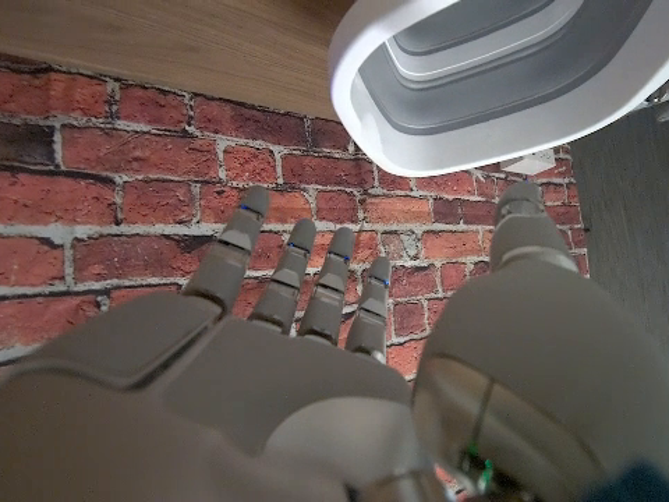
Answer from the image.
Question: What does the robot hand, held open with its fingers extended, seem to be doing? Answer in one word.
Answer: Reaching

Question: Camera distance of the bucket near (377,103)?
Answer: 0.298 meters

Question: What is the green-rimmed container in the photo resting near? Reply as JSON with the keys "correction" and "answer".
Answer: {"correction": "The container's rim is white, not green.", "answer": "a surface with a red brick pattern"}

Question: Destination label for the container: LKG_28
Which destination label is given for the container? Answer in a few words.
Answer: LKG_28

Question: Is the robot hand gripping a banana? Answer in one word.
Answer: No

